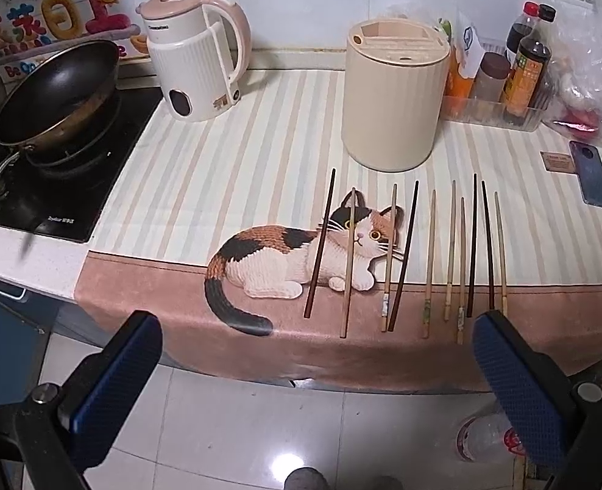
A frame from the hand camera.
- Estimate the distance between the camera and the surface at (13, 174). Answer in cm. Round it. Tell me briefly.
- Approximately 64 cm.
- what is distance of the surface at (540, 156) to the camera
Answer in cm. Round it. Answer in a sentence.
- That's 57 cm.
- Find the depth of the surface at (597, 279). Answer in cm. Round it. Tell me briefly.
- Maybe 45 cm.
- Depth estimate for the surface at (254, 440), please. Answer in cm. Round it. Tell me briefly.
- Somewhere near 108 cm.
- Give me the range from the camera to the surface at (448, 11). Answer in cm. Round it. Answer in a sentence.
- The depth is 57 cm.
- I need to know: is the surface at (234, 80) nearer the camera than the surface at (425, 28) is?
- Nope
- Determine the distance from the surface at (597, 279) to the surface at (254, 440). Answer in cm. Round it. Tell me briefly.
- Roughly 104 cm in a straight line.
